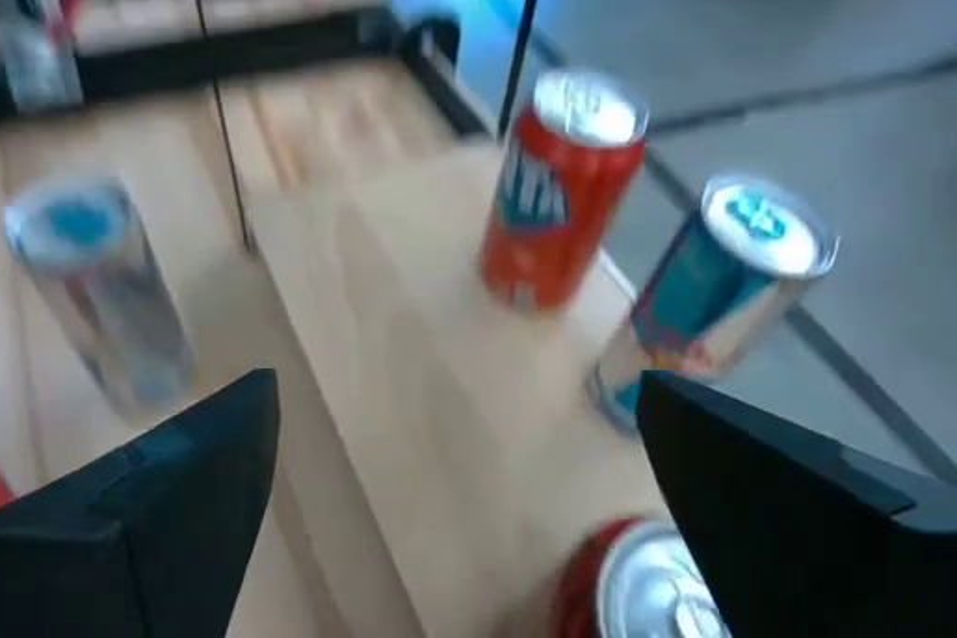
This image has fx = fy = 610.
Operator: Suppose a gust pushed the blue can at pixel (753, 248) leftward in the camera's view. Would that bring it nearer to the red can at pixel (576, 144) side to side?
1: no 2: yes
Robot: 2
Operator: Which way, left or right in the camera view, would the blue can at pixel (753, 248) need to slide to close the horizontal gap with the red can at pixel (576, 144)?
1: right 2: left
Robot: 2
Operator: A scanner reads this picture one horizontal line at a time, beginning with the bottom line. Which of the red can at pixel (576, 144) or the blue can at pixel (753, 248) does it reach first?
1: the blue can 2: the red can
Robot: 1
